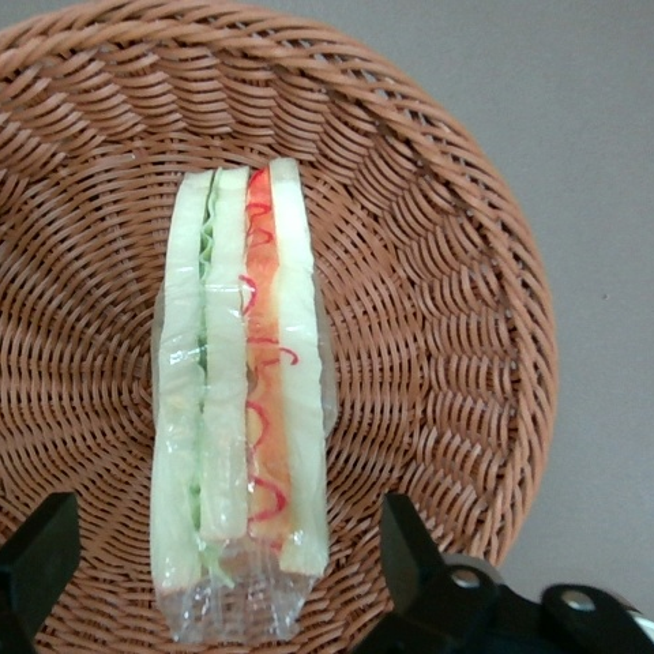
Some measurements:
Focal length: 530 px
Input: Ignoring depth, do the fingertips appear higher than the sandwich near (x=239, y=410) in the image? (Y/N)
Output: N
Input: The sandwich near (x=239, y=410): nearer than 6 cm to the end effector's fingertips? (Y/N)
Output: Y
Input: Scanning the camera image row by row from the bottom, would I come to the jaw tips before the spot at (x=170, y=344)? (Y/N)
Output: Y
